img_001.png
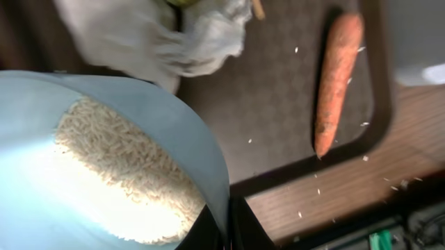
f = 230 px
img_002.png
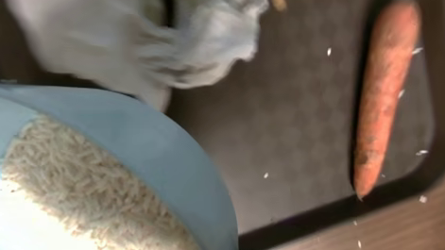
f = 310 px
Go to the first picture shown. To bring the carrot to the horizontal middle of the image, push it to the left.
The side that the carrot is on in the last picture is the right.
